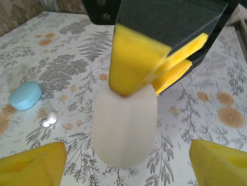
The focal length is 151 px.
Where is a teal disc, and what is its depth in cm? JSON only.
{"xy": [25, 95], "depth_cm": 27.1}
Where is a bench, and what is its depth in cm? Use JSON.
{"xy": [200, 116], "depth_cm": 25.2}
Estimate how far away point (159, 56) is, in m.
0.075
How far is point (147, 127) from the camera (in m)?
0.089
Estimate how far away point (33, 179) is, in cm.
6.2
